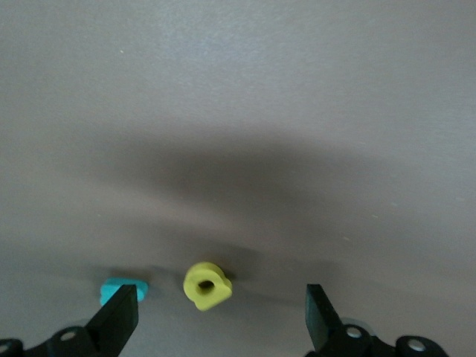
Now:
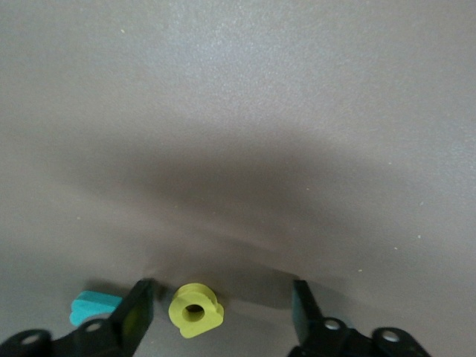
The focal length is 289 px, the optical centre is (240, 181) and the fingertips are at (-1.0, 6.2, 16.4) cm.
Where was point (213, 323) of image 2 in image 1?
[224, 296]
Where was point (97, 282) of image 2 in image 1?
[120, 268]
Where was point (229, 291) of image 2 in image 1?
[235, 268]
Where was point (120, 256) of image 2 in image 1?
[136, 245]
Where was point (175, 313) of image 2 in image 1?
[189, 289]
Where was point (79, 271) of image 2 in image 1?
[100, 259]
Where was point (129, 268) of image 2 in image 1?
[144, 255]
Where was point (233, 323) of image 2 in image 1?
[241, 295]
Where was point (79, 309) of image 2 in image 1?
[108, 293]
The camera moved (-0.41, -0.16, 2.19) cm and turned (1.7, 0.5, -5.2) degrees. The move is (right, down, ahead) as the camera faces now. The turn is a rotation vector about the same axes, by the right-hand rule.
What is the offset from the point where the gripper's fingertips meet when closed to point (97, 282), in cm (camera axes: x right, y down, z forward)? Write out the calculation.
In image 1: (120, 268)
Lens distortion: small
With the camera's turn undone = (120, 268) rotated by (-1.7, -0.5, 5.2) degrees = (108, 266)
Disparity in y = 266 - 282 = -16 px
Pixels from centre = 266 - 181 = 85 px
Depth = (focal length · move down - pixels from centre · move ahead) / disparity = (289 · (-0.16) - 85 · 2.19) / (-16) = (-46.24 - 186.15) / (-16) = -232.39 / (-16) = 14.5 cm
Right of the camera = (x - centre x) · depth / focal length = (97 - 240) · 14.5 / 289 = -7.2 cm
Down from the camera = (y - centre y) · depth / focal length = (282 - 181) · 14.5 / 289 = 5.1 cm
Offset = (right, down, depth) - fingertips = (-7.2, 5.1, 14.5) - (-1.0, 6.2, 16.4) = (-6.2, -1.1, -1.9) cm
Would the fingertips close on that exact spot? no
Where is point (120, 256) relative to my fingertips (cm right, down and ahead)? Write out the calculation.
In image 1: (136, 245)
Lens distortion: small
With the camera's turn undone = (136, 245) rotated by (-1.7, -0.5, 5.2) degrees = (127, 244)
Disparity in y = 244 - 256 = -12 px
Pixels from centre = 244 - 181 = 63 px
Depth = (focal length · move down - pixels from centre · move ahead) / disparity = (289 · (-0.16) - 63 · 2.19) / (-12) = (-46.24 - 137.97) / (-12) = -184.21 / (-12) = 15.4 cm
Right of the camera = (x - centre x) · depth / focal length = (120 - 240) · 15.4 / 289 = -6.4 cm
Down from the camera = (y - centre y) · depth / focal length = (256 - 181) · 15.4 / 289 = 4.0 cm
Offset = (right, down, depth) - fingertips = (-6.4, 4.0, 15.4) - (-1.0, 6.2, 16.4) = (-5.4, -2.2, -1.0) cm
Would the fingertips close on that exact spot? no
